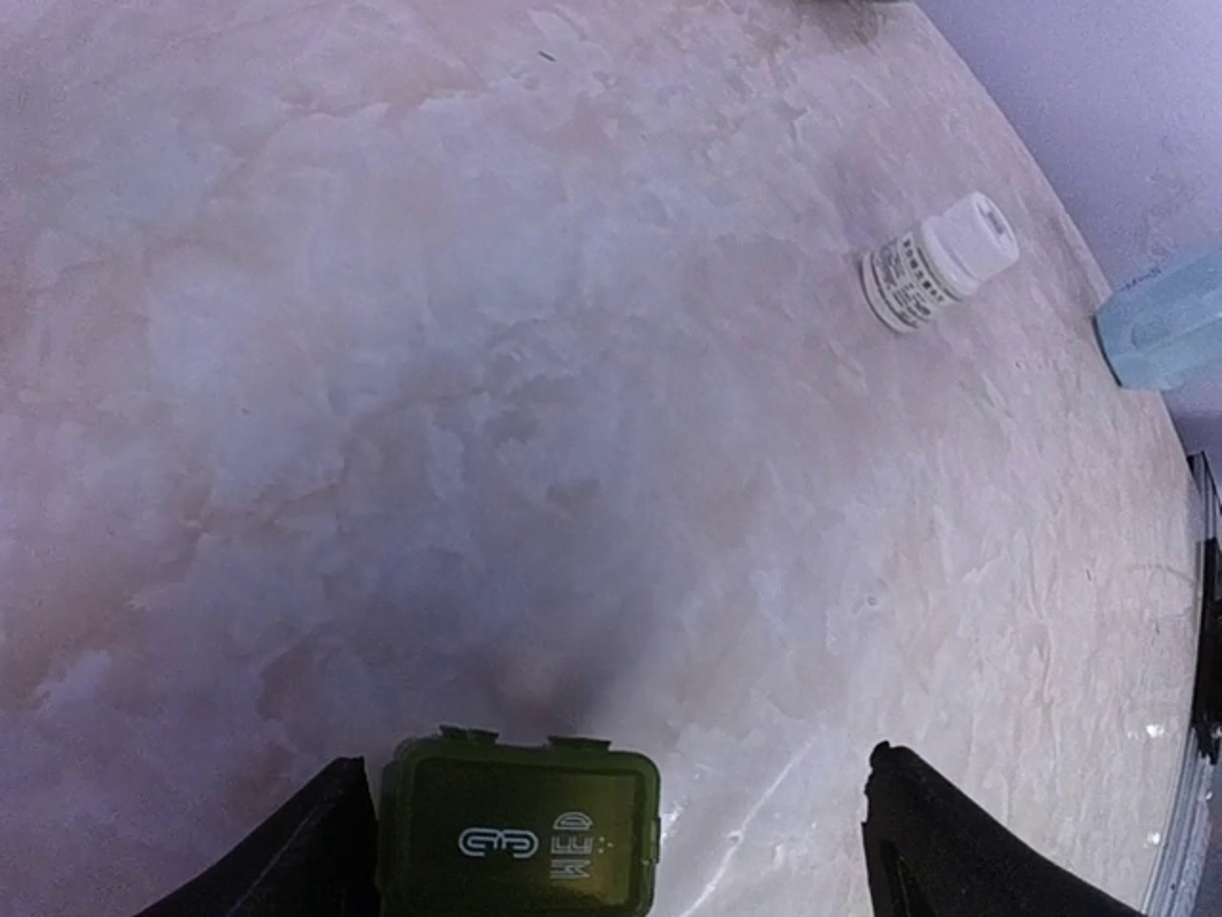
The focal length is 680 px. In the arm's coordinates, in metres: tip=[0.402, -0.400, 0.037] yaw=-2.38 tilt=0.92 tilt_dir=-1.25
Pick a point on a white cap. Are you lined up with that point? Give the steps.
White cap: at (969, 239)
Going straight down, the gripper lands at: (621, 793)
Gap right in the image ≈ 0.113 m
Gap up in the image ≈ 0.136 m
Image right, in the arm's axes = (cos(yaw), sin(yaw)) = (cos(-2.38), sin(-2.38)) = (-0.724, -0.690)
Image up, in the arm's axes = (-sin(yaw), cos(yaw)) = (0.690, -0.724)
Move = gap right × image right + gap up × image up = 0.113 × (-0.724, -0.690) + 0.136 × (0.690, -0.724) = (0.012, -0.176) m
New position = tip + move = (0.402, -0.400) + (0.012, -0.176) = (0.414, -0.576) m
Length of the move = √(0.012² + (-0.176)²) = 0.176 m
Lined up (within 0.02 m)? 0.176 ≥ 0.02, so no
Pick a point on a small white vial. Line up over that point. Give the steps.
Small white vial: at (940, 262)
Going straight down, the gripper lands at: (621, 793)
Gap right in the image ≈ 0.113 m
Gap up in the image ≈ 0.134 m
Image right, in the arm's axes = (cos(yaw), sin(yaw)) = (cos(-2.38), sin(-2.38)) = (-0.724, -0.690)
Image up, in the arm's axes = (-sin(yaw), cos(yaw)) = (0.690, -0.724)
Move = gap right × image right + gap up × image up = 0.113 × (-0.724, -0.690) + 0.134 × (0.690, -0.724) = (0.011, -0.175) m
New position = tip + move = (0.402, -0.400) + (0.011, -0.175) = (0.413, -0.575) m
Length of the move = √(0.011² + (-0.175)²) = 0.175 m
Lined up before the move (within 0.02 m)? 0.175 ≥ 0.02, so no
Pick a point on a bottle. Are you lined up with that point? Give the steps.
Bottle: at (1159, 325)
Going straight down, the gripper lands at: (621, 793)
Gap right in the image ≈ 0.359 m
Gap up in the image ≈ 0.188 m
Image right, in the arm's axes = (cos(yaw), sin(yaw)) = (cos(-2.38), sin(-2.38)) = (-0.724, -0.690)
Image up, in the arm's axes = (-sin(yaw), cos(yaw)) = (0.690, -0.724)
Move = gap right × image right + gap up × image up = 0.359 × (-0.724, -0.690) + 0.188 × (0.690, -0.724) = (-0.130, -0.384) m
New position = tip + move = (0.402, -0.400) + (-0.130, -0.384) = (0.272, -0.784) m
Length of the move = √((-0.130)² + (-0.384)²) = 0.405 m
Lined up (within 0.02 m)? 0.405 ≥ 0.02, so no
